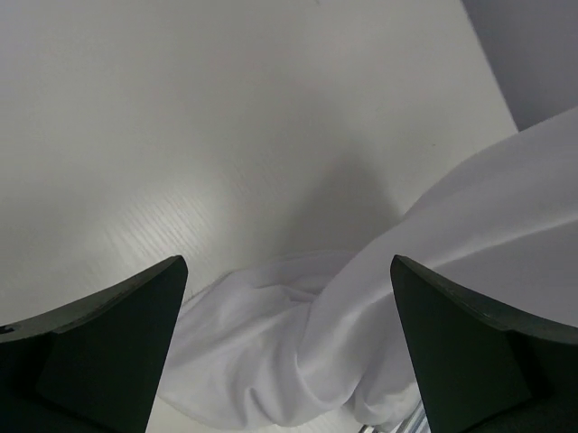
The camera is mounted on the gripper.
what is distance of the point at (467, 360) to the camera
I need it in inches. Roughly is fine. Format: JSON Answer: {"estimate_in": 3}
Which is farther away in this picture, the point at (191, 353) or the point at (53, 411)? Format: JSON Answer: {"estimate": "point at (191, 353)"}
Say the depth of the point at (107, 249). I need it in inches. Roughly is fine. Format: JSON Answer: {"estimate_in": 10}
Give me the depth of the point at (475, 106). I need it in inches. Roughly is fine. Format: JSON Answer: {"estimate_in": 21}
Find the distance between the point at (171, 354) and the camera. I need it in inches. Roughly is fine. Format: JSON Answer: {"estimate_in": 11}
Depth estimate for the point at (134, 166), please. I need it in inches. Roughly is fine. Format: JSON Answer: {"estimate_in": 11}
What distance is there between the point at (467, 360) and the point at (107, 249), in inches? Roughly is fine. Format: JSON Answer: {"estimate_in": 10}
